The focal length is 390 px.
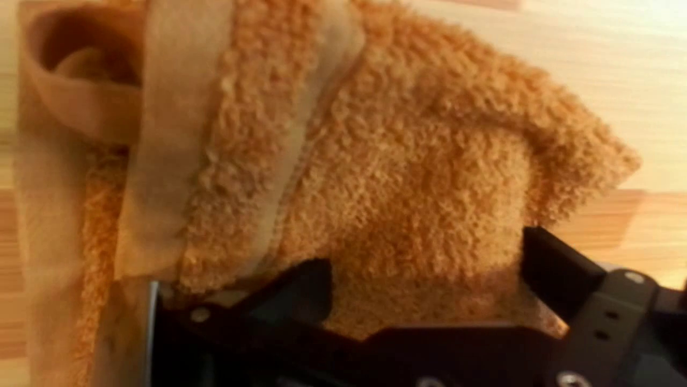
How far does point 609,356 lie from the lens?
75mm

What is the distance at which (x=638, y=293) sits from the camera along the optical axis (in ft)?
0.320

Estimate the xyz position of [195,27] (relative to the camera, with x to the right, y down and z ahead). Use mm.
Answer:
(-34, -39, 92)

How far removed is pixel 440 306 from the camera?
0.432 ft

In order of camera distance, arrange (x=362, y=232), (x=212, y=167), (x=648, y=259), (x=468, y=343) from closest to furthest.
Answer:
1. (x=468, y=343)
2. (x=212, y=167)
3. (x=362, y=232)
4. (x=648, y=259)

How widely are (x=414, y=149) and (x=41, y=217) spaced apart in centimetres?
10.6

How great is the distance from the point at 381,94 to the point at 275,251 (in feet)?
0.186

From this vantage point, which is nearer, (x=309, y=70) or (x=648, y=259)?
(x=309, y=70)

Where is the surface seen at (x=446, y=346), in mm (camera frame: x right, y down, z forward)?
(22, 32, 83)

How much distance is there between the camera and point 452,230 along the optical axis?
12.4 centimetres

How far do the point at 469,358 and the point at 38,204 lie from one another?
11.5cm

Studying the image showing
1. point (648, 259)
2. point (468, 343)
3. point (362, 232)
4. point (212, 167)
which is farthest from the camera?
point (648, 259)

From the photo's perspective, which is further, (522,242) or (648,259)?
(648,259)

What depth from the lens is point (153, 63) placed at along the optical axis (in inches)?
3.68

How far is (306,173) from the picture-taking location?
4.51 inches

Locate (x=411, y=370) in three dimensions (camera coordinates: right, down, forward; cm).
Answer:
(1.2, 3.2, 7.1)

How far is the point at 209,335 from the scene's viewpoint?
0.085 m

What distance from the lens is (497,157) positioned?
121mm

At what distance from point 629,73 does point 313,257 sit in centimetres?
12.8

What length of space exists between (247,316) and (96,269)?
5.5 cm

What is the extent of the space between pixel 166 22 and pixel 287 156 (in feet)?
0.140

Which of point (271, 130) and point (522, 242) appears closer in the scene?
point (271, 130)

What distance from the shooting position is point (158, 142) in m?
0.101
